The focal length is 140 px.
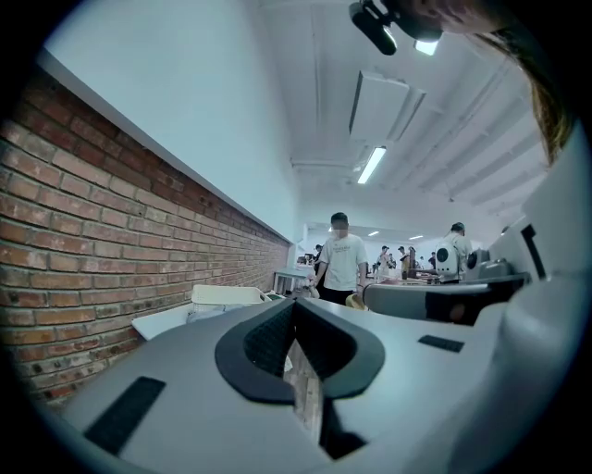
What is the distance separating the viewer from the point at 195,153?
49.2 cm

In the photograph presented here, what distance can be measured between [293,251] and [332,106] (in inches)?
127.87

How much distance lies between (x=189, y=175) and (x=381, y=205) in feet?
14.07

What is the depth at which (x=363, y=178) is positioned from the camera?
8.934 feet

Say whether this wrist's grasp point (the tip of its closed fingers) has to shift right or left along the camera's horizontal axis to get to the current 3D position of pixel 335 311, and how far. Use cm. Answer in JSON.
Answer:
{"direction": "right", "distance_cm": 2.1}

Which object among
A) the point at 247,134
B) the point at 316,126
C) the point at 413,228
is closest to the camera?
the point at 247,134

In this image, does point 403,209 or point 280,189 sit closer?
point 280,189

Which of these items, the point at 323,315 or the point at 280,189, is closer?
the point at 323,315

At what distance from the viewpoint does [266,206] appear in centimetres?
148.2

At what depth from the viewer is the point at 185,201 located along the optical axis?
62.3cm

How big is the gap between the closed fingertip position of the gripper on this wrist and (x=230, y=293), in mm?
769

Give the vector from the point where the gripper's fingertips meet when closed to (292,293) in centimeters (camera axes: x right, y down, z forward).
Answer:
(-2.9, 161.0, 356.3)

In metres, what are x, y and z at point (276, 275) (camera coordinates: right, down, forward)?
(-0.329, 0.804, 2.559)

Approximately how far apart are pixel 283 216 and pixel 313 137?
1.52 metres

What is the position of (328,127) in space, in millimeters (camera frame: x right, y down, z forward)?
(581, -1739, 1930)

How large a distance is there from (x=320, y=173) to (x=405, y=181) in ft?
8.29

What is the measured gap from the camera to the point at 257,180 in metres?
1.18

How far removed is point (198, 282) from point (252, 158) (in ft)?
3.27

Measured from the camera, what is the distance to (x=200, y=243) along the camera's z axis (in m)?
0.77

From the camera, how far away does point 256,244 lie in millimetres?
1640

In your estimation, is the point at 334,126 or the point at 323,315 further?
the point at 334,126

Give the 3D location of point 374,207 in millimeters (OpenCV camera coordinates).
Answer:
(2273, -711, 3574)

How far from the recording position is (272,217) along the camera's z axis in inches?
66.48

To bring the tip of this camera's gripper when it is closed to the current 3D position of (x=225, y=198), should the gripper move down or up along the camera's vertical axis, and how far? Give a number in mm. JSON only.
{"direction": "up", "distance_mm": 280}

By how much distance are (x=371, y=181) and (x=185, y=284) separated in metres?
4.36

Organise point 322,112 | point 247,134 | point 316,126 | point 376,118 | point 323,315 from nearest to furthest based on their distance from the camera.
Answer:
point 323,315 < point 247,134 < point 376,118 < point 322,112 < point 316,126

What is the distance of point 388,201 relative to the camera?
3.54m
